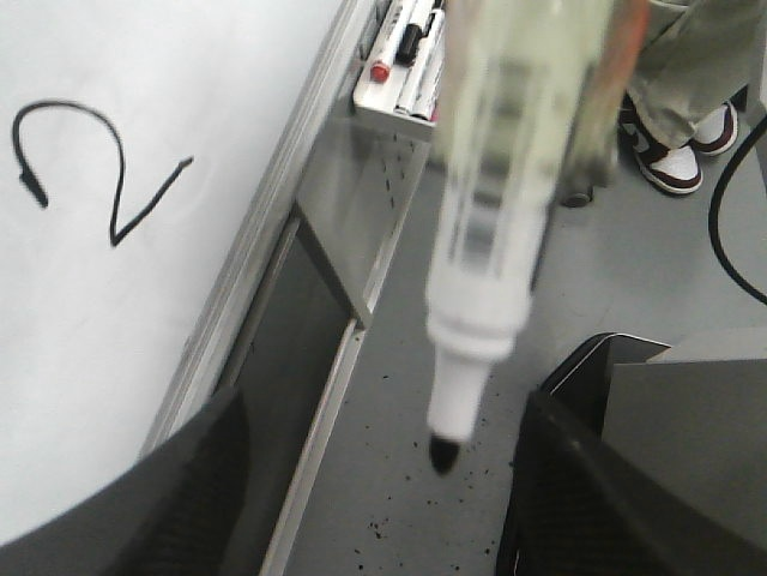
L/R offset to the white marker located at (387, 45) from the tips?

right: 0.009 meters

In the wrist-mounted camera's picture, how far above or below the tool's aim does the white marker located at (387, 45) appear?

up: 0.069 meters

Would the hand remain short of the white marker located at (387, 45) following a 0.24 meters forward move along its axis? Return a boolean.

true

